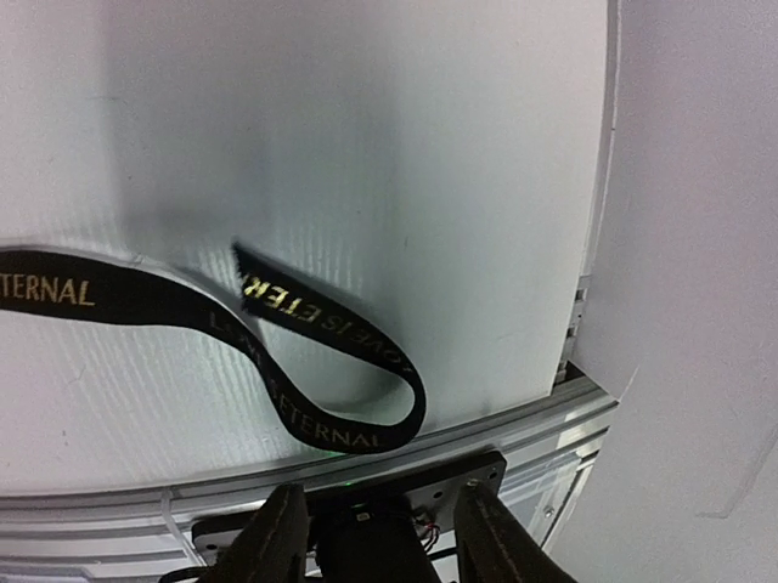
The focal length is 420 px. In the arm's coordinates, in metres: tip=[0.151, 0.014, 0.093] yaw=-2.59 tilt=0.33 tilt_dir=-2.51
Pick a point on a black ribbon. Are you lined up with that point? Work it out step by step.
Black ribbon: at (50, 284)
Spot straight below the gripper: (311, 319)
Error right in the picture ≈ -0.108 m
Error up in the picture ≈ 0.034 m
Picture right, in the arm's axes = (cos(yaw), sin(yaw)) = (cos(-2.59), sin(-2.59)) = (-0.852, -0.524)
Picture up, in the arm's axes = (-sin(yaw), cos(yaw)) = (0.524, -0.852)
Move = error right × picture right + error up × picture up = -0.108 × (-0.852, -0.524) + 0.034 × (0.524, -0.852) = (0.110, 0.028) m
New position = tip + move = (0.151, 0.014) + (0.110, 0.028) = (0.261, 0.042) m
Distance to move = √(0.110² + 0.028²) = 0.114 m
Lined up (within 0.02 m)? 0.114 ≥ 0.02, so no
